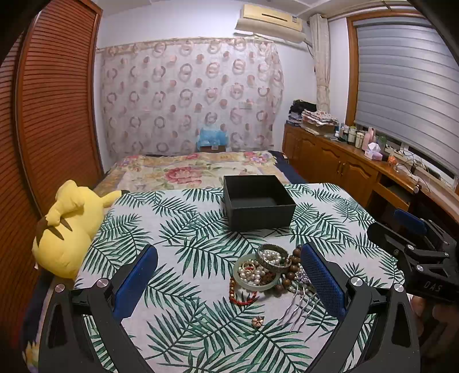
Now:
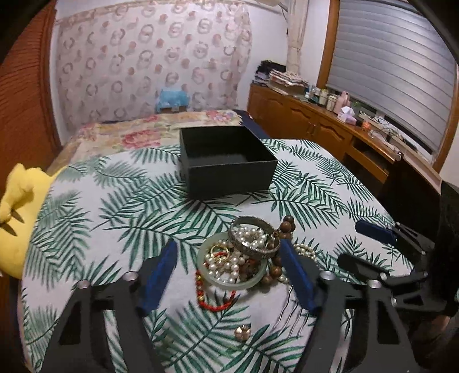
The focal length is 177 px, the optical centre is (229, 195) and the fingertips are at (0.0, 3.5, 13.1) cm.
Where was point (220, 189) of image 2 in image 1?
[253, 224]
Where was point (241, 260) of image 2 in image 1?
[263, 272]
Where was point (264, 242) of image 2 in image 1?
[279, 261]
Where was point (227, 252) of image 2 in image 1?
[253, 267]
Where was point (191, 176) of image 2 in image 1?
[232, 214]
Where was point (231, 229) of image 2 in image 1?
[257, 252]
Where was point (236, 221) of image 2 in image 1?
[261, 247]
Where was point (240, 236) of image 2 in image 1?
[263, 256]
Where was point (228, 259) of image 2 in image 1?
[254, 272]
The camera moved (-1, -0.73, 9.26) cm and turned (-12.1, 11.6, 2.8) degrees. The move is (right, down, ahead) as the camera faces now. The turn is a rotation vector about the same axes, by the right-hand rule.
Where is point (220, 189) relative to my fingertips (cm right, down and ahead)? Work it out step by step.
In image 1: (253, 224)
Lens distortion: small
With the camera's turn undone = (253, 224) rotated by (12.1, -11.6, -2.8) degrees = (217, 186)
Disparity in x = 217 - 220 = -3 px, too small to triangulate
Estimated depth: about 24.6 cm
Right of the camera = (x - centre x) * depth / focal length = (220 - 229) * 24.6 / 177 = -1.3 cm
Down from the camera = (y - centre y) * depth / focal length = (189 - 195) * 24.6 / 177 = -0.8 cm
Offset = (right, down, depth) - fingertips = (-1.3, -0.8, 24.6) - (0.0, 3.5, 13.1) = (-1.3, -4.3, 11.5) cm
If I closed now, would that point be between the fingertips? no
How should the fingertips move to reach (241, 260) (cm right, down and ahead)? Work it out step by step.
In image 1: (263, 272)
Lens distortion: too large to triangulate
Estimated depth: about 17.2 cm
Right of the camera: about 1.3 cm
Down from the camera: about 6.7 cm
Offset = (right, down, depth) - fingertips = (1.3, 6.7, 17.2) - (0.0, 3.5, 13.1) = (1.3, 3.2, 4.1) cm
If I closed now, would that point be between the fingertips? no
